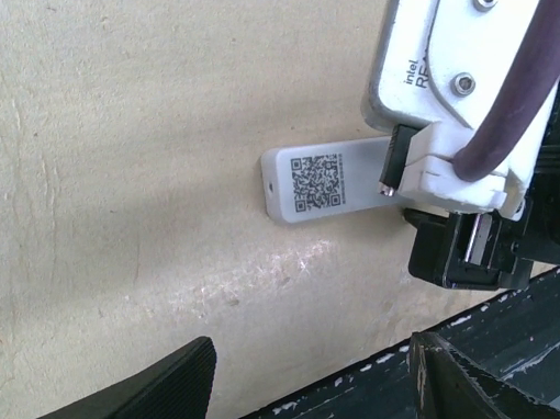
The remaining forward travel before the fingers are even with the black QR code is 4.1 inches.
